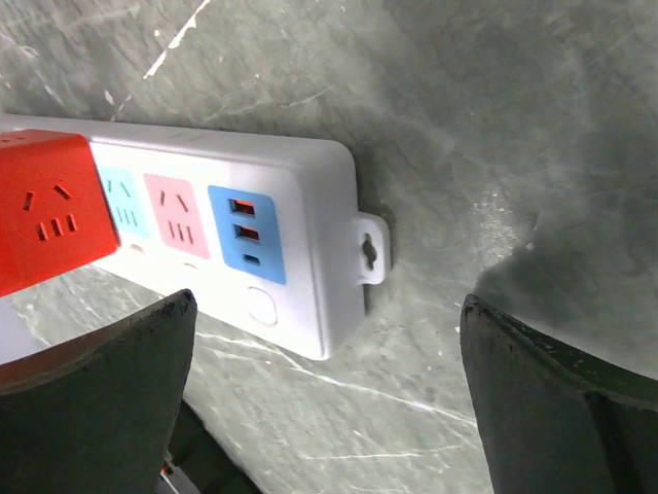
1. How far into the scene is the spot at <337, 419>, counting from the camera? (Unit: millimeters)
234 millimeters
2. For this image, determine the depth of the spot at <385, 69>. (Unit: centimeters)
13.7 centimeters
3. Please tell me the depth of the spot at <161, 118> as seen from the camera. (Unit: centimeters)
21.6 centimeters
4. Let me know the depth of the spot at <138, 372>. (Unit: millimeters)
108 millimeters
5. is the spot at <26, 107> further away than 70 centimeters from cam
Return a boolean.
false
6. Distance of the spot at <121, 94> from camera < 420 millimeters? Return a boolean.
true
